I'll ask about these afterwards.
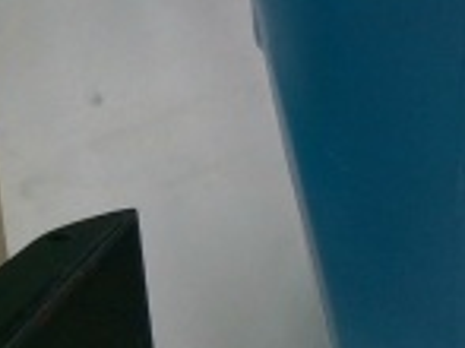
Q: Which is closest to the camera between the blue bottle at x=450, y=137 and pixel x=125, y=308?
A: blue bottle at x=450, y=137
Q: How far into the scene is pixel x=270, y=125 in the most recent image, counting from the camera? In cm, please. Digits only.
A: 26.5
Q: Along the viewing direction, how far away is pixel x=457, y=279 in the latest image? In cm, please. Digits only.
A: 8.6
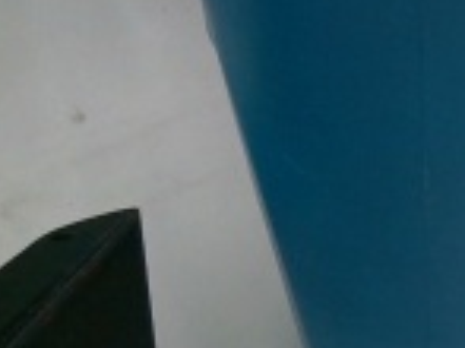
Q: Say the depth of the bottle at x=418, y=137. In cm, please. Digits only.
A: 6.3
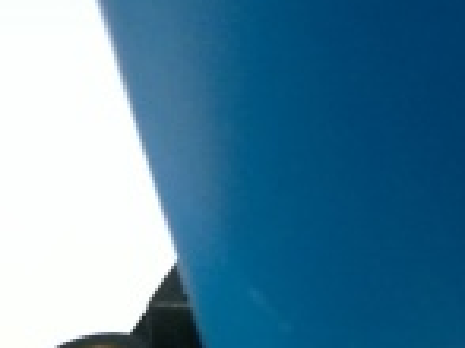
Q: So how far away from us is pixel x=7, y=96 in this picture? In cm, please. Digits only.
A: 30.1
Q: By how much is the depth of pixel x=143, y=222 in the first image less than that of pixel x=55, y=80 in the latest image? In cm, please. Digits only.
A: 6.0
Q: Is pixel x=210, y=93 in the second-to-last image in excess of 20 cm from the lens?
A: yes
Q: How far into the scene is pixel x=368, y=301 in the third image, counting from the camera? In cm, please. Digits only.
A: 5.0
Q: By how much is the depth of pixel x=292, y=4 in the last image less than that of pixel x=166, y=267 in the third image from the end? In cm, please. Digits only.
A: 19.2
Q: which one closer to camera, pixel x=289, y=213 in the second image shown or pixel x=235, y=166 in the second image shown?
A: pixel x=289, y=213 in the second image shown
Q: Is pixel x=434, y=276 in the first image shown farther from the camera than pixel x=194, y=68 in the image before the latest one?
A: no
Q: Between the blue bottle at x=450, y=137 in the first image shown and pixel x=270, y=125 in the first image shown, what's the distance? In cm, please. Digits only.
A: 19.7
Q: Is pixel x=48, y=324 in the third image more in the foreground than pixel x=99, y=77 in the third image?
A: yes
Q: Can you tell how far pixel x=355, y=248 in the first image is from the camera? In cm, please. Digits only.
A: 8.8
